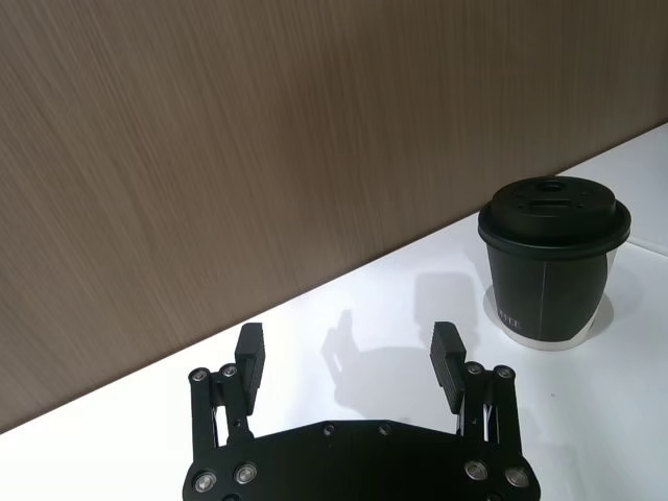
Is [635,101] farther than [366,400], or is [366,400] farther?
[635,101]

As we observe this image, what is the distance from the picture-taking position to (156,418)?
0.304 m

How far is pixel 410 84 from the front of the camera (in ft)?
1.266

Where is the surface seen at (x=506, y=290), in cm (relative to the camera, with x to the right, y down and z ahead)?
(11.9, 2.6, 28.1)

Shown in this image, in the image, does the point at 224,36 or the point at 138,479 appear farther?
the point at 224,36

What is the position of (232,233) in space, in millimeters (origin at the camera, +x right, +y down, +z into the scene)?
(-89, -17, 365)

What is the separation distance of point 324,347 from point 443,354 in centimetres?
18.2

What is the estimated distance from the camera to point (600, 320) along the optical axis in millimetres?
292

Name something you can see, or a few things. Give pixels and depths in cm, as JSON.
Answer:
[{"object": "cup", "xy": [553, 267], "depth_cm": 24.4}]

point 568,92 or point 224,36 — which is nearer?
point 224,36

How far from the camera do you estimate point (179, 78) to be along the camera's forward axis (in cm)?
29.8

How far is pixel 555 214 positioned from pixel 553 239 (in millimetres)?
15

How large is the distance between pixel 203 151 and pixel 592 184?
0.282 metres

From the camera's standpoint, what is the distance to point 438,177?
1.467 feet

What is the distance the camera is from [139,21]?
0.274 metres

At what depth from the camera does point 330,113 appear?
1.187 ft

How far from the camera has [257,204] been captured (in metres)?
0.365
